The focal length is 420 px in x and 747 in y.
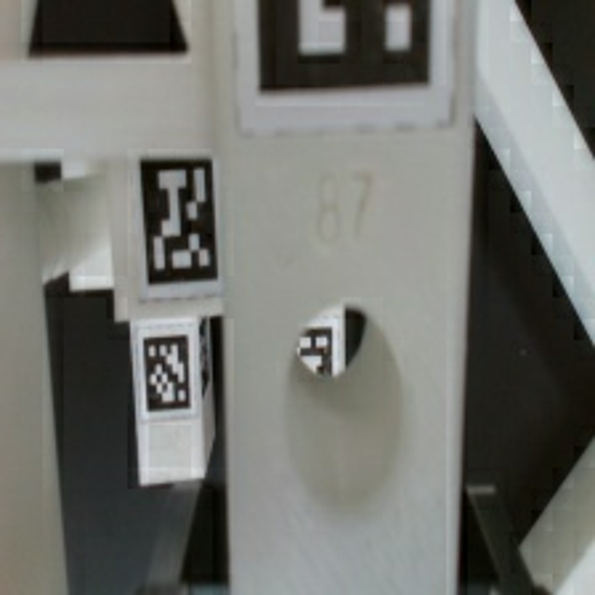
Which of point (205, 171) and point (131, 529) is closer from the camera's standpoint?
point (205, 171)

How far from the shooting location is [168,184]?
11.7cm

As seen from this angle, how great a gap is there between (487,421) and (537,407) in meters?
0.026

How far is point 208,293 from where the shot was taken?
0.122 meters

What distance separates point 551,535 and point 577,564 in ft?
0.063

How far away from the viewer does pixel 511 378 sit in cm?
22.1

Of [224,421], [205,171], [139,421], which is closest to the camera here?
[205,171]

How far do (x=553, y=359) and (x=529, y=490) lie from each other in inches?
1.64

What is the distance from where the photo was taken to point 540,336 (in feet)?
0.714

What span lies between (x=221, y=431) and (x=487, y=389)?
142mm

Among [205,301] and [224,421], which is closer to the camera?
[205,301]

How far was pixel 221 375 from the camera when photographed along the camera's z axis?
226 mm

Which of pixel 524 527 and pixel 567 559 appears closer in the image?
pixel 567 559

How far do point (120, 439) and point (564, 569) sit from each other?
229 millimetres

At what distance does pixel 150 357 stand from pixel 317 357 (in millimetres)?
77

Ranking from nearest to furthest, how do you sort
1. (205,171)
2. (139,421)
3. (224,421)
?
(205,171) → (139,421) → (224,421)

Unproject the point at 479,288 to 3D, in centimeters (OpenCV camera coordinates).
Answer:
(9.1, -0.1, 21.6)

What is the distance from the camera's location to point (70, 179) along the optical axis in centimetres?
12.2

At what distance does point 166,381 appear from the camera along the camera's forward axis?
0.194m

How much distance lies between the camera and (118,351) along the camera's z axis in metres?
0.226

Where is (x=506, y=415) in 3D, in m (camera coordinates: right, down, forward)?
(0.108, 0.037, 0.223)

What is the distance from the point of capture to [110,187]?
0.117 meters

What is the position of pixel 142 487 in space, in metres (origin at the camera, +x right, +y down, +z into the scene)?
(-0.089, 0.061, 0.234)
